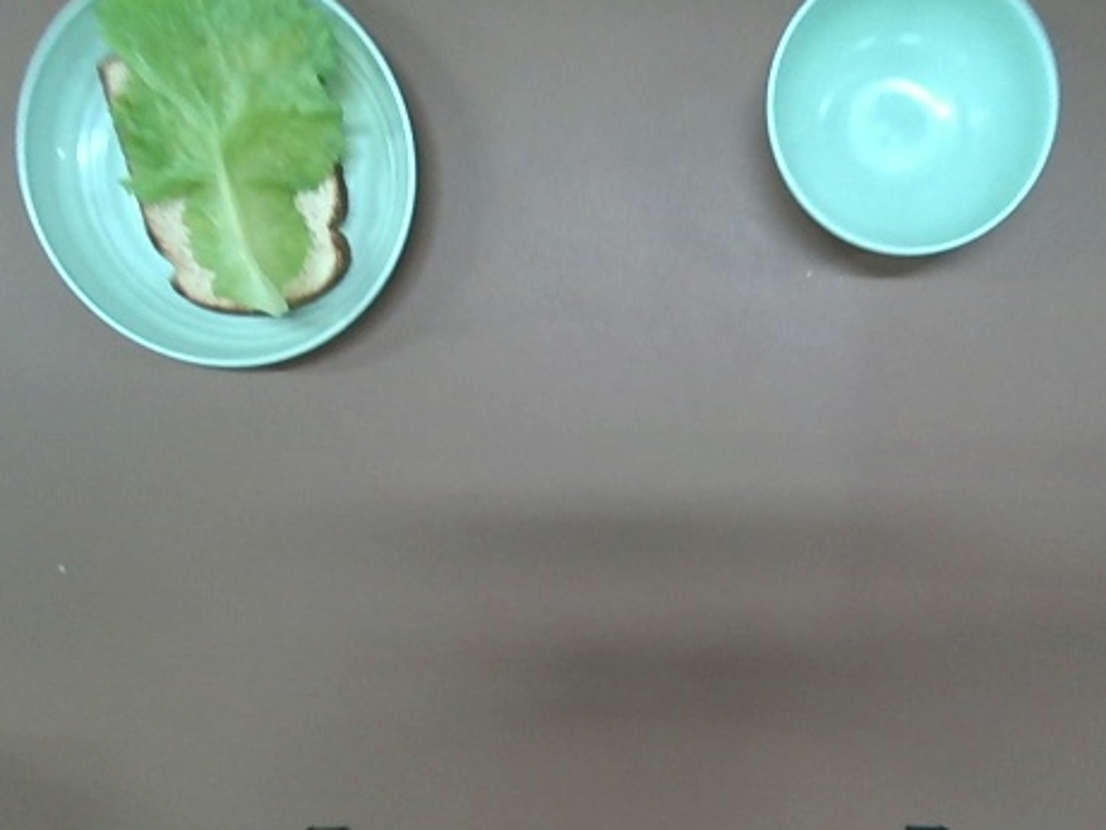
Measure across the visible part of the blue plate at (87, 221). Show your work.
Physical span: about 19.9 cm
Edge pixels: (17, 158), (413, 158)
Span in pixels = 413 - 17 = 396 px
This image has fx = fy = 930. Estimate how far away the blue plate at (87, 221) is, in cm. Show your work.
Distance = focal length * physical span / span in pixels = 930 * 19.9 / 396 = 46.7 cm
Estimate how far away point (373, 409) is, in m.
0.500
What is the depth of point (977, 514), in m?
0.505
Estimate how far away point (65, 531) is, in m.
0.512
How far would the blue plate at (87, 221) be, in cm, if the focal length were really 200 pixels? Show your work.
Distance = focal length * physical span / span in pixels = 200 * 19.9 / 396 = 10.1 cm
